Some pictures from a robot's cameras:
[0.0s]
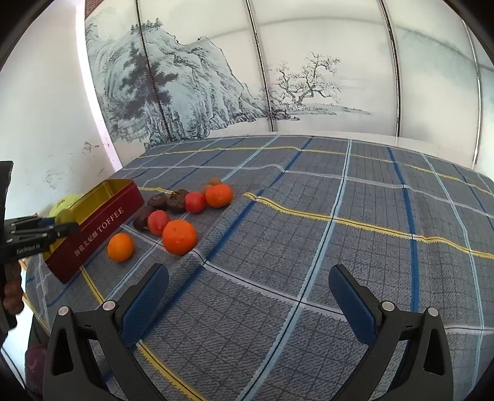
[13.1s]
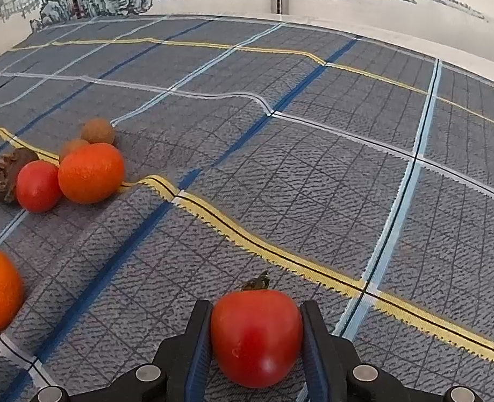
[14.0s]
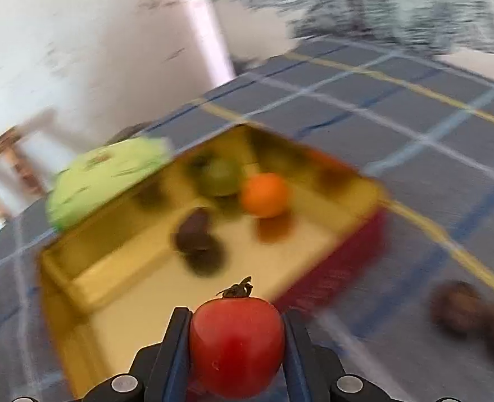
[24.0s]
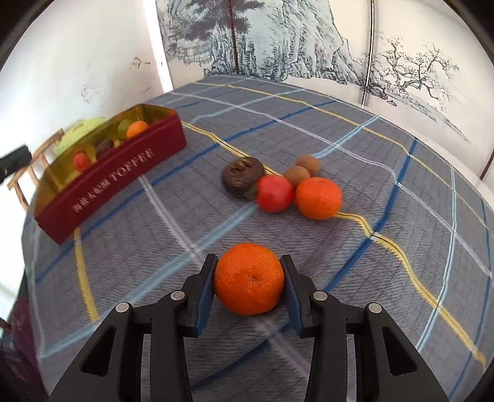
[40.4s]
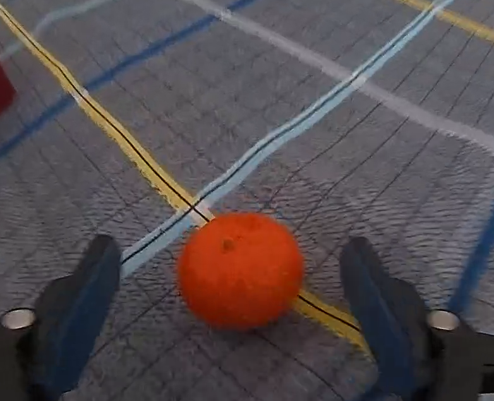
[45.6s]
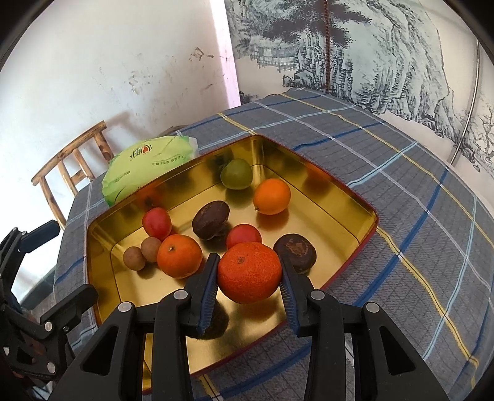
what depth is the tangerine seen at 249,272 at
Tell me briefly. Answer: It's roughly 0.097 metres from the lens.
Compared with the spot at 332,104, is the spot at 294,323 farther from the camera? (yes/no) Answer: no
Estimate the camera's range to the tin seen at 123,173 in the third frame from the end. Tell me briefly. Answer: Looks like 0.187 metres.
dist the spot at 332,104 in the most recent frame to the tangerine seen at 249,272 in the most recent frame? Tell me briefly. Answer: Around 0.512 metres.
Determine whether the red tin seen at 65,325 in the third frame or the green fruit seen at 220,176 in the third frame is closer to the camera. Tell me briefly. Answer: That would be the red tin.
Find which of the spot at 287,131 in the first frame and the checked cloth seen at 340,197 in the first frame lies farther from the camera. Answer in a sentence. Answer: The more distant is the spot at 287,131 in the first frame.
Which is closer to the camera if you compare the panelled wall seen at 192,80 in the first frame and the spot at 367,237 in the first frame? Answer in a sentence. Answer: The spot at 367,237 in the first frame is closer to the camera.
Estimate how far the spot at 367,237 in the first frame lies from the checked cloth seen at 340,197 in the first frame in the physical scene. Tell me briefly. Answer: 0.078 metres
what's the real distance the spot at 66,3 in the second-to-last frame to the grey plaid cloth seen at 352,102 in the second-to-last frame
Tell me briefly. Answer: About 0.246 metres apart.
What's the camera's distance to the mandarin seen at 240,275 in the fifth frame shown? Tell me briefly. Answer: Roughly 0.108 metres from the viewpoint.
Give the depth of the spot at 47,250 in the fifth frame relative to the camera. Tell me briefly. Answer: Looks like 0.147 metres.
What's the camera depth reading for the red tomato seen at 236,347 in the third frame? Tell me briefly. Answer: That's 0.094 metres.
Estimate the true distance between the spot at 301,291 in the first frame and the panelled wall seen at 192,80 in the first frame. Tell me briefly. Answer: Close to 0.820 metres.
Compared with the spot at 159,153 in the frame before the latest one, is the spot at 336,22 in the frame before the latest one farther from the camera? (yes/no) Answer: yes
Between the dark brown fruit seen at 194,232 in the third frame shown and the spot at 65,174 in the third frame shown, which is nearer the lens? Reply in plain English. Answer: The dark brown fruit seen at 194,232 in the third frame shown, it seems.
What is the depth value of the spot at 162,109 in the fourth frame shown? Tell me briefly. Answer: 0.237 metres or so.
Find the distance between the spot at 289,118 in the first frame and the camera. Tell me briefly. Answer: The depth is 0.647 metres.
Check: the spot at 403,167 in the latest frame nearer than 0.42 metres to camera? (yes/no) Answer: yes
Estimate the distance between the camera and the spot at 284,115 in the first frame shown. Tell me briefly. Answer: Close to 0.648 metres.
